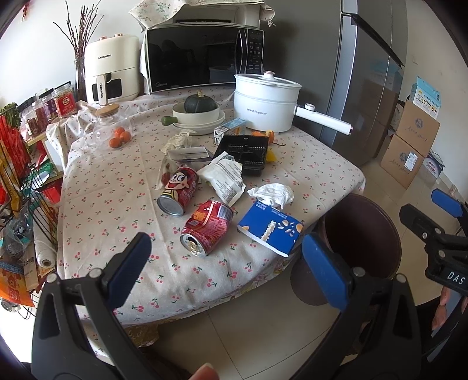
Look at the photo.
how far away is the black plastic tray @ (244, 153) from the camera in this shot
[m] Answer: Estimated at 0.394 m.
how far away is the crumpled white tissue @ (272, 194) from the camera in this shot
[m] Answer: Estimated at 0.297 m.
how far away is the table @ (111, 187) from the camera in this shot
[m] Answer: Estimated at 0.353 m.
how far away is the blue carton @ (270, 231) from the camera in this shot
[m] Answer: Estimated at 0.260 m.
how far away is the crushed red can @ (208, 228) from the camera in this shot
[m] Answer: Estimated at 0.261 m.
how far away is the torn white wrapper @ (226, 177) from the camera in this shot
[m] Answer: Estimated at 0.335 m.
